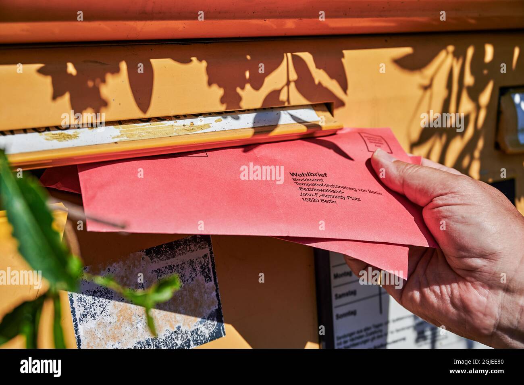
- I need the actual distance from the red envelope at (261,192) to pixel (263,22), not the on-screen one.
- approximately 11.8 centimetres
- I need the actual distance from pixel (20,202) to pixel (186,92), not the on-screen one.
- approximately 17.5 centimetres
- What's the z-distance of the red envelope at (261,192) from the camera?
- approximately 34.0 centimetres
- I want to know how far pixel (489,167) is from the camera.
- approximately 48.2 centimetres
